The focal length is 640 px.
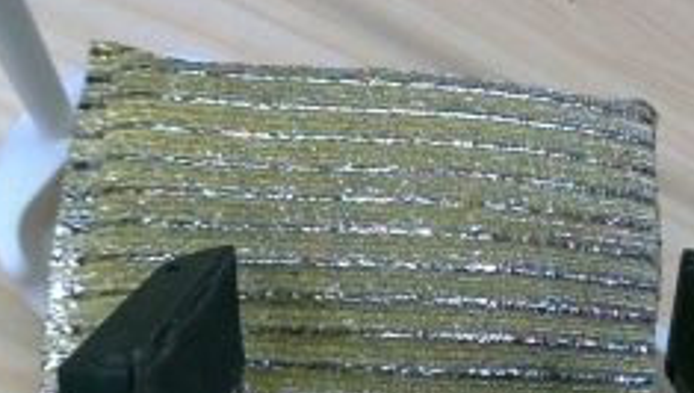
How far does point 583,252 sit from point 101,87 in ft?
0.31

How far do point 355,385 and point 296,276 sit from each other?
2.2 centimetres

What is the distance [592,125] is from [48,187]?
0.11 m

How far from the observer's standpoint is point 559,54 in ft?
0.66

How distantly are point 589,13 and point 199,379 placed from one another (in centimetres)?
18.5

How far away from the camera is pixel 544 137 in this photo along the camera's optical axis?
0.13 m

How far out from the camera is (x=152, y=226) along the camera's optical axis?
0.12 metres

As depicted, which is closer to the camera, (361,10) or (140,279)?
(140,279)

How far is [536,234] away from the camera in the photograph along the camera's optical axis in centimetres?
12.0

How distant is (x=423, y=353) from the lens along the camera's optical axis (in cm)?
11.1

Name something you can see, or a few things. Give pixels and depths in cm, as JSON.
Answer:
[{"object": "yellow-and-silver striped scouring sponge", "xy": [394, 279], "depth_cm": 11.5}, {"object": "white holder", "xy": [16, 190], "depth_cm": 12.6}]

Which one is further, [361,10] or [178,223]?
[361,10]

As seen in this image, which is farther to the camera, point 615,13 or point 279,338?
point 615,13

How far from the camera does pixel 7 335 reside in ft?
0.47

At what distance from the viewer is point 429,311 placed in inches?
4.46

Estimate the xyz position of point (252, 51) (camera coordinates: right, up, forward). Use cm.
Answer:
(-2.6, 3.9, 18.3)

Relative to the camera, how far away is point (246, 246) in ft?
0.38

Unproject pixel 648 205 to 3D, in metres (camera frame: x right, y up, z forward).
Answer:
(0.063, -0.002, 0.129)
